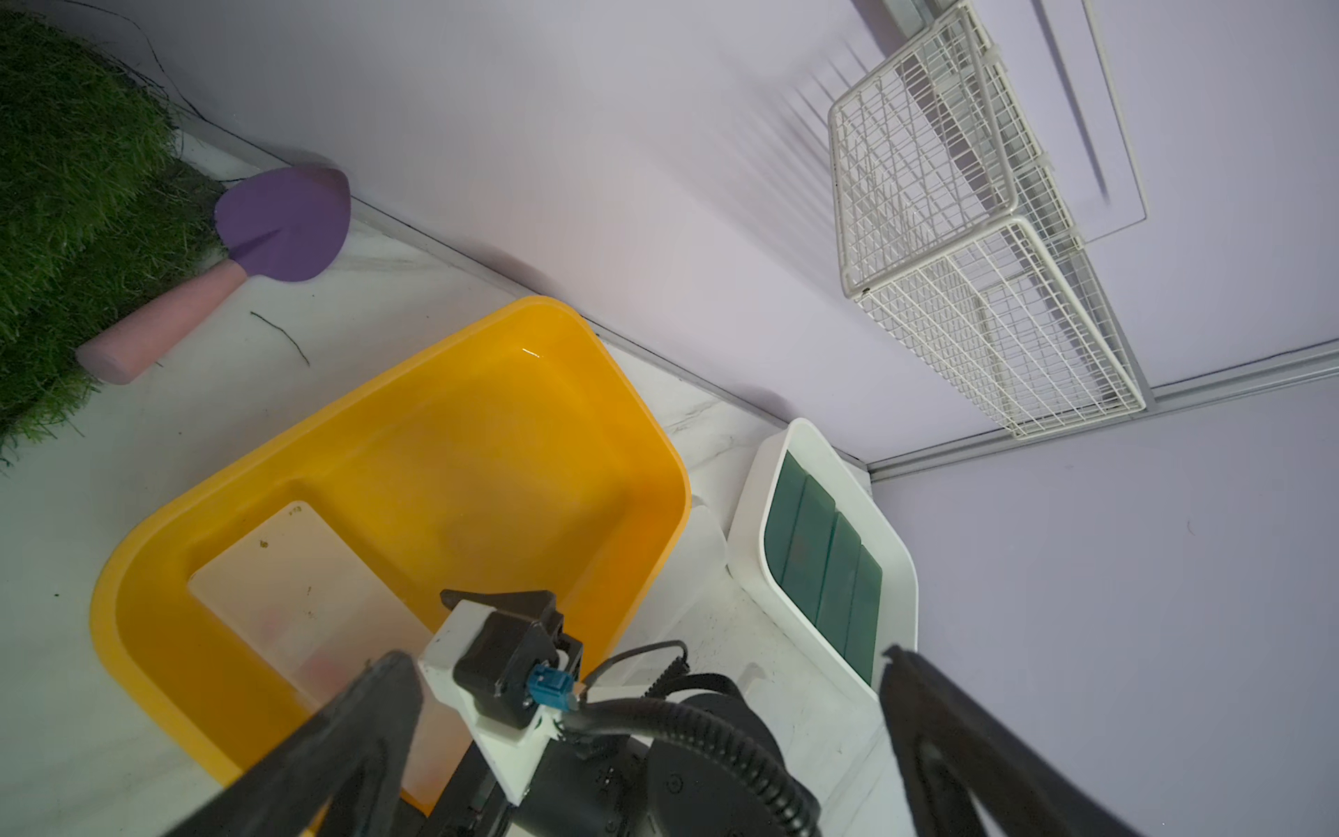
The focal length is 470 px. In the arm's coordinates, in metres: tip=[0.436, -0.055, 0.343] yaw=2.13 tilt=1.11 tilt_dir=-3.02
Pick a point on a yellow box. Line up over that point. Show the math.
Yellow box: pixel (495, 472)
Spot straight below the gripper: (346, 674)
Gap right in the picture ≈ 0.075 m
Gap up in the picture ≈ 0.150 m
Picture right, in the arm's axes = (cos(yaw), sin(yaw)) = (cos(2.13), sin(2.13)) = (-0.531, 0.848)
Picture up, in the arm's axes = (-sin(yaw), cos(yaw)) = (-0.848, -0.531)
Move = gap right × picture right + gap up × picture up = 0.075 × (-0.531, 0.848) + 0.150 × (-0.848, -0.531) = (-0.167, -0.016) m
New position = tip + move = (0.436, -0.055) + (-0.167, -0.016) = (0.269, -0.071) m
Distance to move = √((-0.167)² + (-0.016)²) = 0.168 m
Lined up to begin with (within 0.02 m)? 0.168 ≥ 0.02, so no
